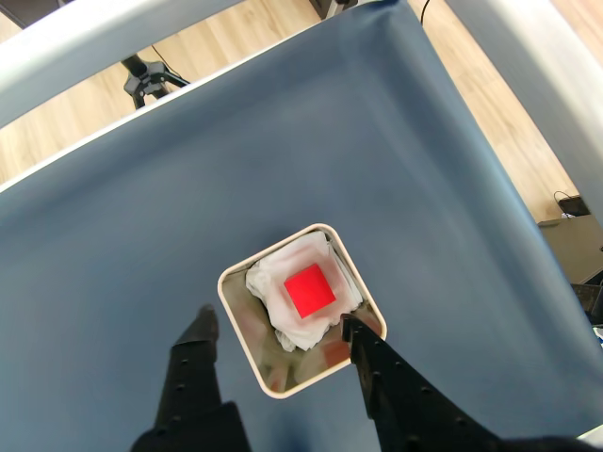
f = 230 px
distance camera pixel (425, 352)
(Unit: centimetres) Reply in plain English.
Measured from the camera, pixel (425, 352) is 20 centimetres away.
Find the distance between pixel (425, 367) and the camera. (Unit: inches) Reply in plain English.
Relative to the camera, pixel (425, 367) sits at a depth of 8 inches.
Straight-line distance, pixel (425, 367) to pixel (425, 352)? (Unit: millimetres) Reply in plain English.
The straight-line distance between pixel (425, 367) and pixel (425, 352) is 13 millimetres.
